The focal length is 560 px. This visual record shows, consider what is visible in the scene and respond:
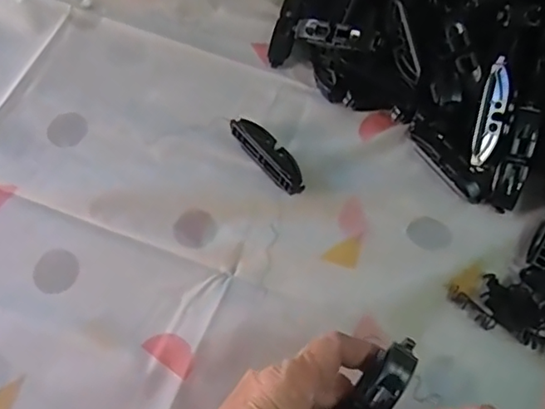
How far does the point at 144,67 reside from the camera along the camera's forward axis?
18.95 inches

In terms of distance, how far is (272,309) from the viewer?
386 mm

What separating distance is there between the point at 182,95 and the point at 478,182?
246 mm

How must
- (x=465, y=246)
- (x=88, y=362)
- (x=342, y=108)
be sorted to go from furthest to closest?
(x=342, y=108) → (x=465, y=246) → (x=88, y=362)

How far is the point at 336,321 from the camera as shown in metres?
0.385

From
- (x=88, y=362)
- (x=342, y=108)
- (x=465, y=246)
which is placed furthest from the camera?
(x=342, y=108)

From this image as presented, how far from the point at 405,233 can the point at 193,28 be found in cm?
25.9

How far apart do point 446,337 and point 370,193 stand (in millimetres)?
119

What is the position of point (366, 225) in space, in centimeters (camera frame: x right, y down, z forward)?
(7.0, 1.6, 41.8)

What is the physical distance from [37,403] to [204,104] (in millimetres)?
253

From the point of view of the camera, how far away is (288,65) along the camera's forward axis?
489mm

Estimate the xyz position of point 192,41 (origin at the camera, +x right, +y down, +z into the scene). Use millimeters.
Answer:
(-71, -144, 495)

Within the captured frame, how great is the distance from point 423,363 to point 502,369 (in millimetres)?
52

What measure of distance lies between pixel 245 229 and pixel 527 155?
0.688 feet

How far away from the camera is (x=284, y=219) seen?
1.374 ft

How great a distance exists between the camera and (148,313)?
0.388 metres

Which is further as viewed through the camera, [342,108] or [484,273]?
[342,108]

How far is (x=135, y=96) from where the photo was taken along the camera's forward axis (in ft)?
1.520

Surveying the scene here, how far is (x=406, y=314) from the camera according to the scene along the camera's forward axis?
390 mm

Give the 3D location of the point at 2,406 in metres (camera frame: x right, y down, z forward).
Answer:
(-0.173, 0.129, 0.357)

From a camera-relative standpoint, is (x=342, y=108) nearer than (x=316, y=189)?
No

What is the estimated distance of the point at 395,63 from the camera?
44.2 centimetres
